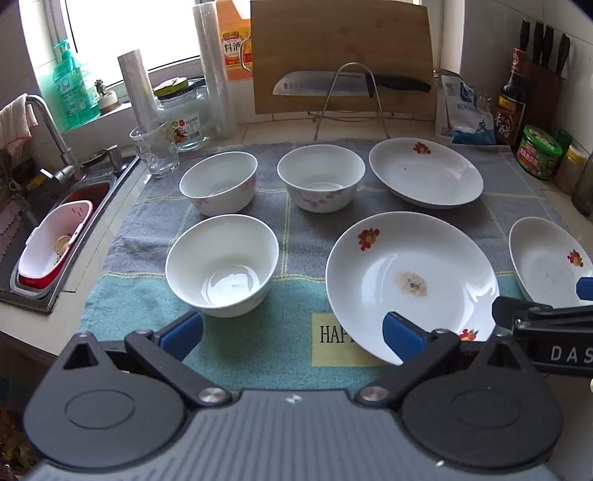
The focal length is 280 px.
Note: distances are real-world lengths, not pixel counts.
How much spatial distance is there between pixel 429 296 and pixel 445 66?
0.586 metres

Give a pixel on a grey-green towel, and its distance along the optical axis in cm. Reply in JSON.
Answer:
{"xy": [297, 333], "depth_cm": 25.9}

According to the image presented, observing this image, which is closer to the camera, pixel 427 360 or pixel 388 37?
pixel 427 360

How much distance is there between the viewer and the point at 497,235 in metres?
0.307

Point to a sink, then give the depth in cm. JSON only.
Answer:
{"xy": [106, 187], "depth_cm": 50.9}

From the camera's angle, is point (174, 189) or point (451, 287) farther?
point (174, 189)

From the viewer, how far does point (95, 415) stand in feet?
0.139

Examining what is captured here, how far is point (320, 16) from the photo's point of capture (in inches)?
14.70

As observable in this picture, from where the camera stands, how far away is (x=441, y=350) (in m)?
0.076

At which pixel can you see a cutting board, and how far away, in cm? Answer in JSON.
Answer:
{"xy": [341, 55], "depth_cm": 40.9}

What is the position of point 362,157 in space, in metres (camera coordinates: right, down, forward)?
(0.116, -0.153, 0.438)

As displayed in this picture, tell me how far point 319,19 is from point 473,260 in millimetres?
471

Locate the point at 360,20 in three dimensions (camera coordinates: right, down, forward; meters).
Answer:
(0.124, -0.420, 0.371)

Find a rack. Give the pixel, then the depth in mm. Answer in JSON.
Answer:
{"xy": [336, 75], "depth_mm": 417}

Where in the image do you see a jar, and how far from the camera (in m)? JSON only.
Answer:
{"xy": [181, 111], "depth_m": 0.459}

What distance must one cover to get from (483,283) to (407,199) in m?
0.147

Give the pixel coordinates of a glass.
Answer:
(154,151)

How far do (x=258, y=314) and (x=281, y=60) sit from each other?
433 mm

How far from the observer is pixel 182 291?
250mm

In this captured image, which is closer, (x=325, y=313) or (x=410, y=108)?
(x=325, y=313)

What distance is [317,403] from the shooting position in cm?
5.6

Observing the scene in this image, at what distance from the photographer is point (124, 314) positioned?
0.285 metres

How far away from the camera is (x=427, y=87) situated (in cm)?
41.0
